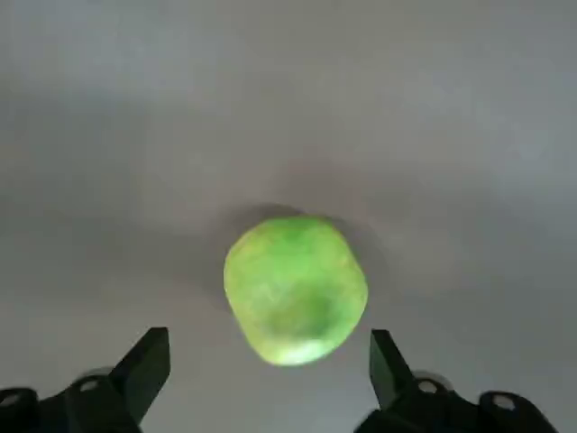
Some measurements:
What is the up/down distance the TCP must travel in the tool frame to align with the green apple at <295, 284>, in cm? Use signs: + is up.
1.7
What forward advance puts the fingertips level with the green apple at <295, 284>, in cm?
2.1
